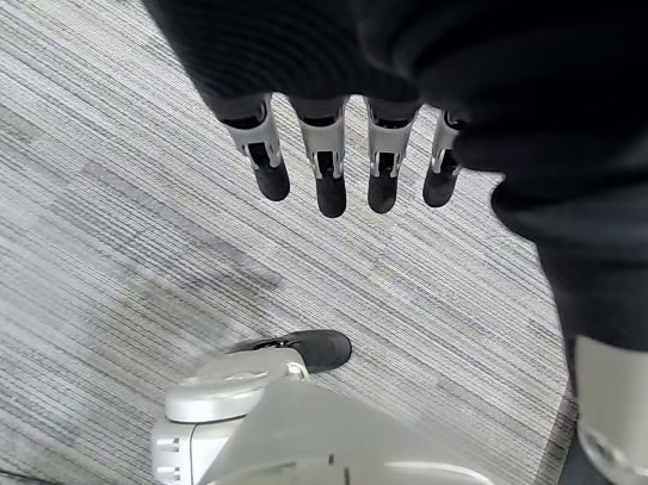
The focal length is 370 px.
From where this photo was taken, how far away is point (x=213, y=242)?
20.7 in
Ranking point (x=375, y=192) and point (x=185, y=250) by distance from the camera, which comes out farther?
point (x=185, y=250)
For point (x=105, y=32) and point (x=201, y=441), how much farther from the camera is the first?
13.2 in
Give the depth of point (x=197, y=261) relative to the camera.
20.4 in
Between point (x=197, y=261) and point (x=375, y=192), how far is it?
15.4 in
